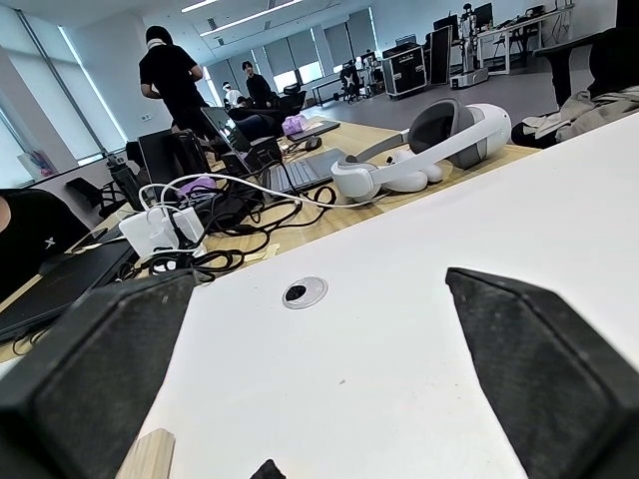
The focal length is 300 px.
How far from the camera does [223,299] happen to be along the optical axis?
1.327ft

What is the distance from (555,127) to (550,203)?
1004mm

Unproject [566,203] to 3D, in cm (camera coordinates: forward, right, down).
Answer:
(34.9, 28.4, -6.2)

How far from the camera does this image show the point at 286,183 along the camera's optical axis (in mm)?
800

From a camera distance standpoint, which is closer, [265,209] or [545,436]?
[545,436]

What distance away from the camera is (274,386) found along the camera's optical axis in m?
0.258

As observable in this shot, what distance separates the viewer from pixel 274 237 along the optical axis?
0.556 metres

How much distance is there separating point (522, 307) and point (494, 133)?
20.56 inches

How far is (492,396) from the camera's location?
0.244 ft

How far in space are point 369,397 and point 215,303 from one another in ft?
0.829

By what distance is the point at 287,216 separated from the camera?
1.984ft

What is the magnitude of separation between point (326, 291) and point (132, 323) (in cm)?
28.5

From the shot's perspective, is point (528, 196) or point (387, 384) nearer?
point (387, 384)

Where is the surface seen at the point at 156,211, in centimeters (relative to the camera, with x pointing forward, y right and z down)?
(56.5, -30.2, -8.6)

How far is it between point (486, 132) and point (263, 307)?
43.1 centimetres

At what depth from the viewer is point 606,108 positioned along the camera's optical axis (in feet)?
3.345

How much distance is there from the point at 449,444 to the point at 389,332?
0.099 metres

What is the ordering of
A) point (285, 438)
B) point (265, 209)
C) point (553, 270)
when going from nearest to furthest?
point (285, 438)
point (553, 270)
point (265, 209)

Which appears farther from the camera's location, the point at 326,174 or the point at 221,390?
the point at 326,174

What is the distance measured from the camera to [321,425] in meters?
0.216

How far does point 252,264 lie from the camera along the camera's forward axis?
0.488 m

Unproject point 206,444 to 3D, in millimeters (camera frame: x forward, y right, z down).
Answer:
(231, -86, 142)

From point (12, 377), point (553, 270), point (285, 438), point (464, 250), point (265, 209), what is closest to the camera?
point (12, 377)
